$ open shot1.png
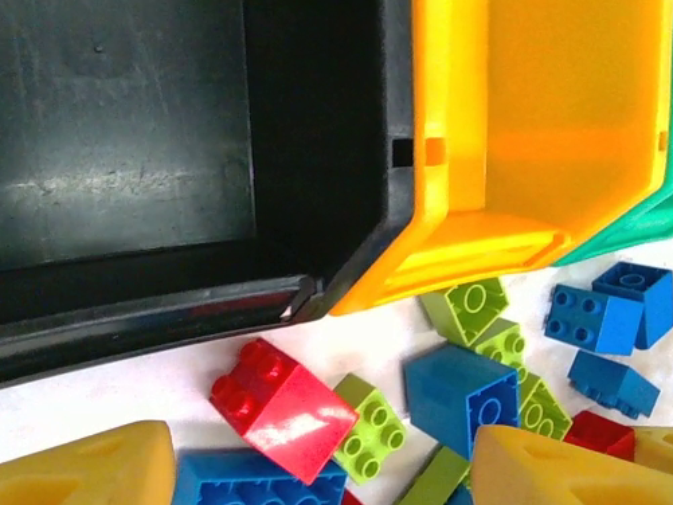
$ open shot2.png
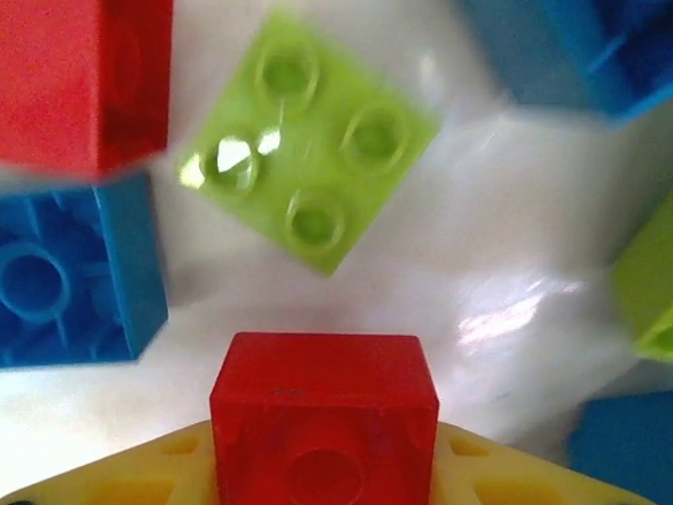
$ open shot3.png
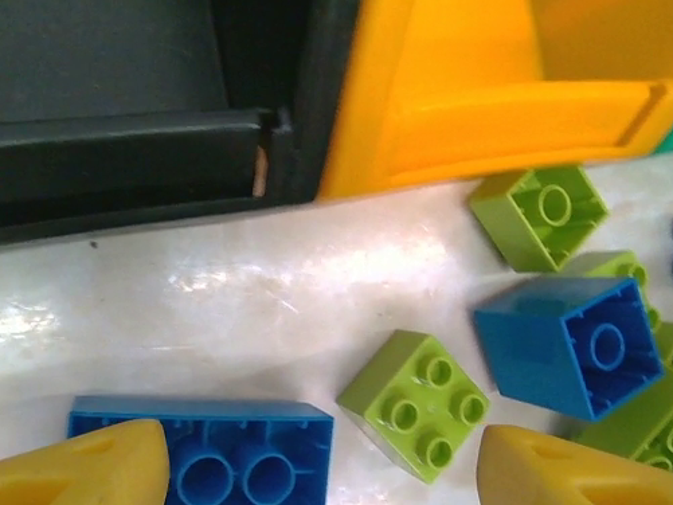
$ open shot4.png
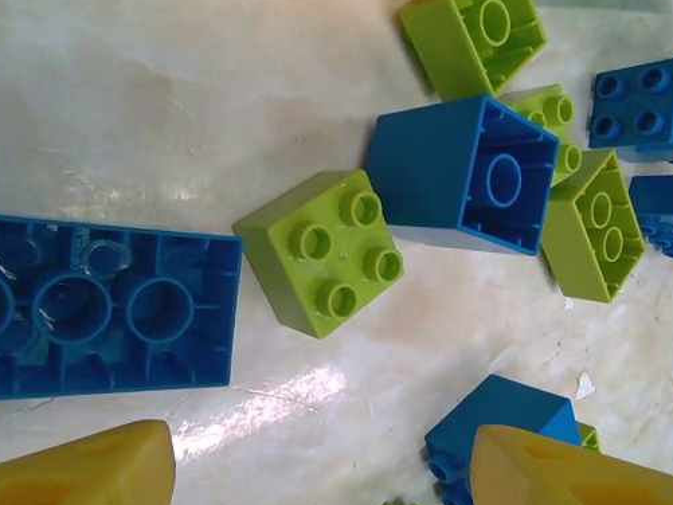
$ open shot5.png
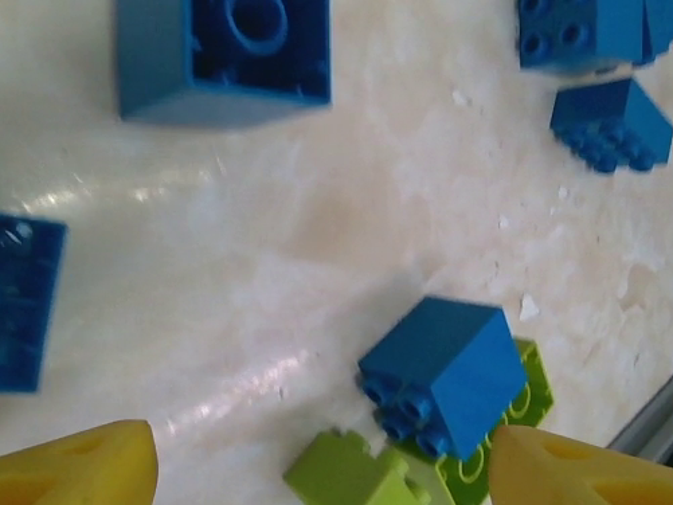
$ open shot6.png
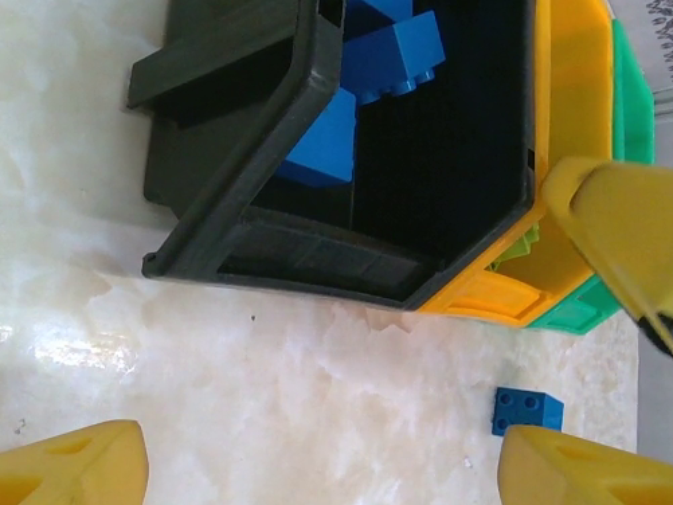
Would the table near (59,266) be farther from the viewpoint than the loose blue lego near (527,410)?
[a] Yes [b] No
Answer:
b
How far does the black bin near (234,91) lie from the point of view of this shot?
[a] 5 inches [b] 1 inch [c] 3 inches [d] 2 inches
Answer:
a
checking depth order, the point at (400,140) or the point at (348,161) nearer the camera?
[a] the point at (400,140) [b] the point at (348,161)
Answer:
b
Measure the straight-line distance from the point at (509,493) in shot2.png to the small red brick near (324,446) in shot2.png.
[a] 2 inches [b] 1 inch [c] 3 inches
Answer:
b
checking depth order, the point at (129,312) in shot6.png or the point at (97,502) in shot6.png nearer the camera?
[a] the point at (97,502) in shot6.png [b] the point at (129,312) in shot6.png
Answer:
a
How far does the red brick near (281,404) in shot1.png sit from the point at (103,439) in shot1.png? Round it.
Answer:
4 inches.
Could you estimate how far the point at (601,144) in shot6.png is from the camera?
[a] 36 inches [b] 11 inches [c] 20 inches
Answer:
b
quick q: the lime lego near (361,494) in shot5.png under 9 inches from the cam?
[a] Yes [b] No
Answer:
a
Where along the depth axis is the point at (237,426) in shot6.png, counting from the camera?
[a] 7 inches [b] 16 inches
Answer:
a
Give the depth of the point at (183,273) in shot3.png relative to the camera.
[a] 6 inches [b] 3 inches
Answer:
a
